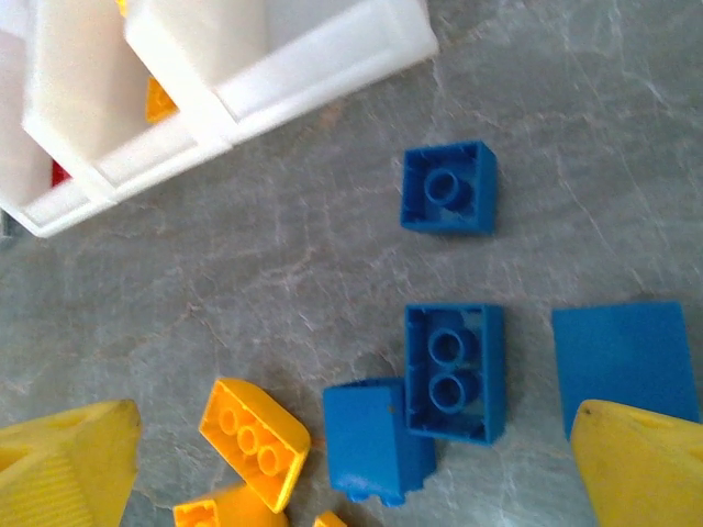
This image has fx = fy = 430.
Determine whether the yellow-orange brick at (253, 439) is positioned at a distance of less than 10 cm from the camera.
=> No
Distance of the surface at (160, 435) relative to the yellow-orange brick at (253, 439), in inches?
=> They're about 4.3 in apart.
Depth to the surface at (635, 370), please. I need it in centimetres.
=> 11.5 cm from the camera.
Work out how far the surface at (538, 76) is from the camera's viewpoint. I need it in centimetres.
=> I'd say 16.8 cm.
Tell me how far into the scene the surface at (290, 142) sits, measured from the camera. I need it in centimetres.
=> Roughly 24.2 cm.
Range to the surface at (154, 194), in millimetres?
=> Somewhere near 318 mm.
